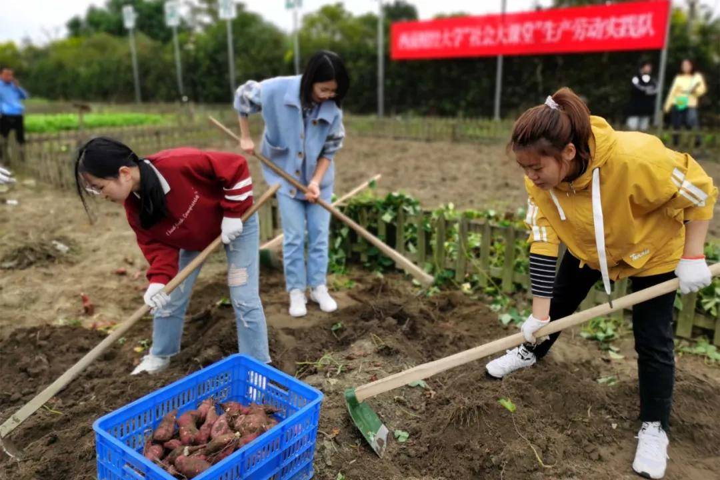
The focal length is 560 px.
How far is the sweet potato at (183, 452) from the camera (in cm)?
221.5
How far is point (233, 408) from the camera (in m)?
2.482
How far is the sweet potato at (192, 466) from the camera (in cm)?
209.8
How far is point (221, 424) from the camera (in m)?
2.307
